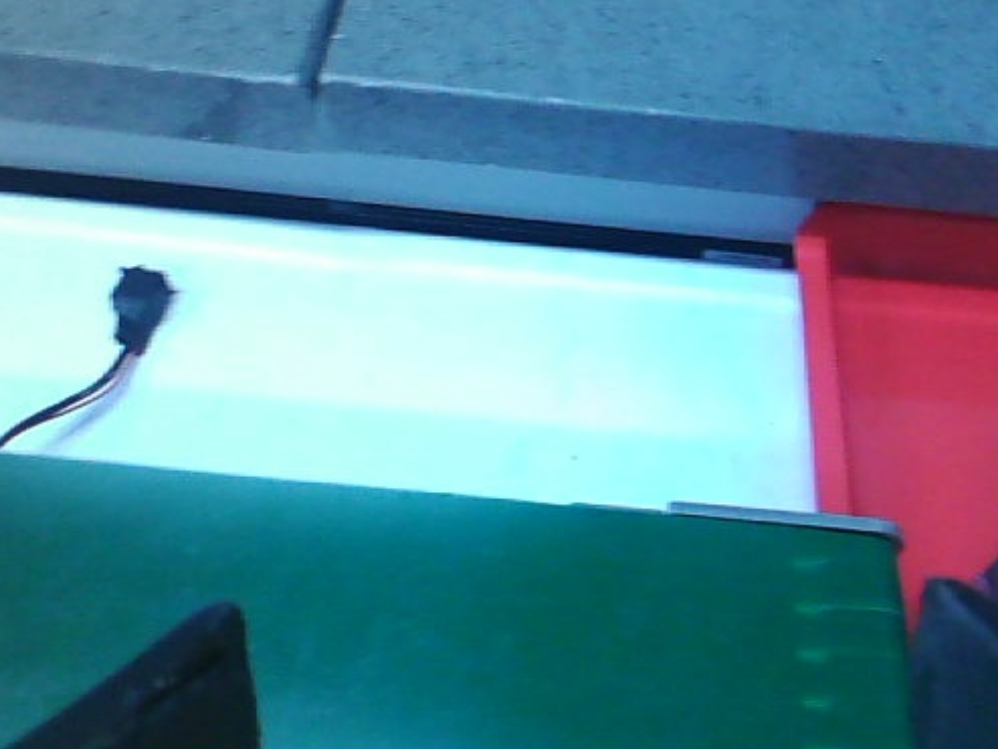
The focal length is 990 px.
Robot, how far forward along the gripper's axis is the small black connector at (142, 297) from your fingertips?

32.9 cm

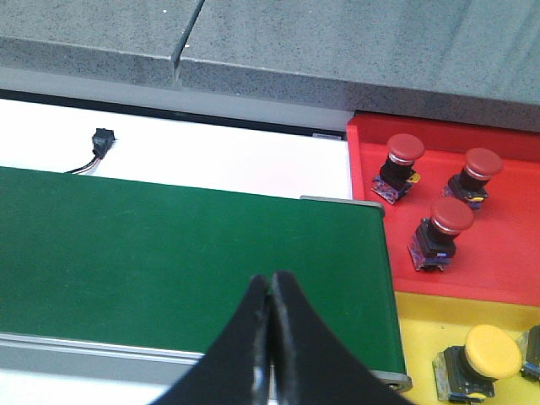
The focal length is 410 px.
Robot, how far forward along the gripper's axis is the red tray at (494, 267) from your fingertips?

27.8 cm

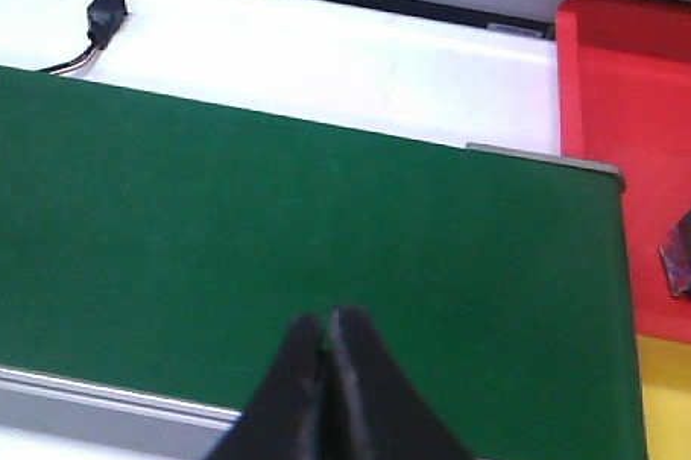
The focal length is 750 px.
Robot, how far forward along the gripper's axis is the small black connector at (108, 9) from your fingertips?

39.8 cm

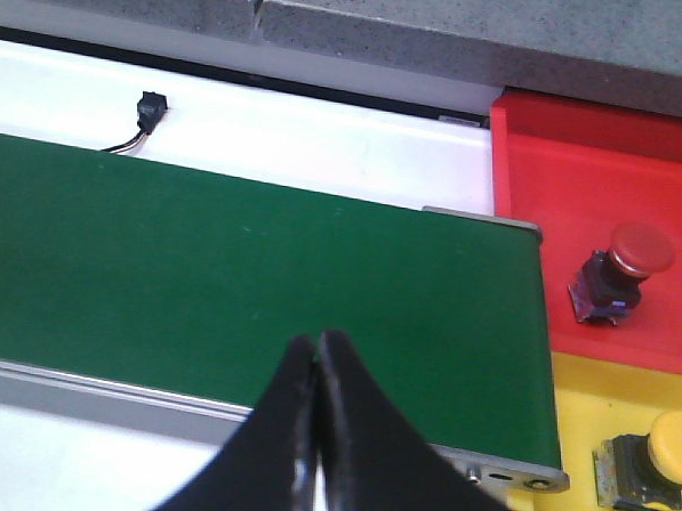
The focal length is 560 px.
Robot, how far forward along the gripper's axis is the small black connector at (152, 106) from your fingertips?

39.6 cm

